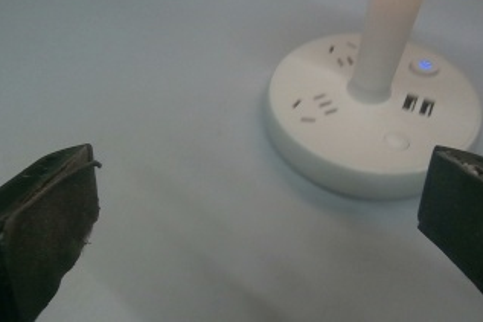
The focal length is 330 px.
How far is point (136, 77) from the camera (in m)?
0.265
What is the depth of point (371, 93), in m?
0.181
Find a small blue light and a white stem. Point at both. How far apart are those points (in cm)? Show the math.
Small blue light: pixel (424, 66), depth ≈ 19.7 cm
White stem: pixel (395, 17), depth ≈ 14.7 cm
Difference in the image plane ≈ 4.5 cm
Depth difference = 19.7 - 14.7 = 5.0 cm
Distance = √(difference in the image plane² + depth difference²) = √(4.5² + 5.0²) = 6.7 cm
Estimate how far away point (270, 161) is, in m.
0.203
